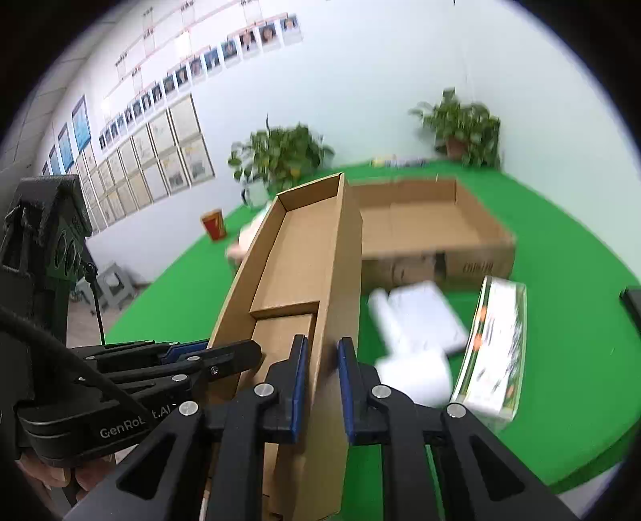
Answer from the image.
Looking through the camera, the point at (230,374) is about 12 centimeters away.
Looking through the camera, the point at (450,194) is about 51 centimeters away.
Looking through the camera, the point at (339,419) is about 10 centimeters away.
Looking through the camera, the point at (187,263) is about 59 centimeters away.
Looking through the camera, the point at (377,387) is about 7 centimeters away.
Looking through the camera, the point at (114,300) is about 188 centimeters away.
